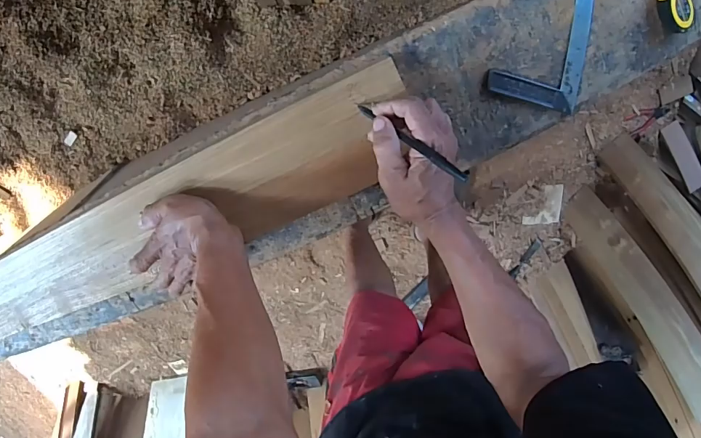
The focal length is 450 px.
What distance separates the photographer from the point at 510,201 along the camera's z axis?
126.7 cm

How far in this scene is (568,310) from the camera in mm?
1285

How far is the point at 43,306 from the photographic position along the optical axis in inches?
21.49

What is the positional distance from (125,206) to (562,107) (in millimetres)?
562

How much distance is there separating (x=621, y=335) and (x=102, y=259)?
4.294 ft

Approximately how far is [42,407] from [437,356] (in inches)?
79.70

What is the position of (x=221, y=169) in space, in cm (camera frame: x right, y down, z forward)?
(-14.4, -5.4, 48.4)

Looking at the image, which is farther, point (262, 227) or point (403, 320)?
point (403, 320)

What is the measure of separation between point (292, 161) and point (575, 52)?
382mm

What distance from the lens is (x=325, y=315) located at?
1.397 metres

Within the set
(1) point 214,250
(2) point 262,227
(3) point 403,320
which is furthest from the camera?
(3) point 403,320

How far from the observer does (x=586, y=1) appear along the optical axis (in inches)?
18.25

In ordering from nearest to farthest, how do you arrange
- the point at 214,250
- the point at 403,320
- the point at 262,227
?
the point at 214,250 → the point at 262,227 → the point at 403,320

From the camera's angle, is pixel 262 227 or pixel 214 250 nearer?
pixel 214 250

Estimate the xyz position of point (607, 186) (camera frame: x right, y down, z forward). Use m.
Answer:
(0.836, -0.074, 1.268)

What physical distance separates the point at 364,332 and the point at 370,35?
595mm

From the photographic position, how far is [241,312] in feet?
1.256

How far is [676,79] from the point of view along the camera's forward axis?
109.4cm

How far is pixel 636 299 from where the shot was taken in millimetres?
1105

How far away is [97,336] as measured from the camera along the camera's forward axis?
1.481m

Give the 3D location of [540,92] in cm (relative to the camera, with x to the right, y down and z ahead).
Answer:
(24.1, -14.6, 50.5)

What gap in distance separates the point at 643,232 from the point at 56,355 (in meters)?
2.218
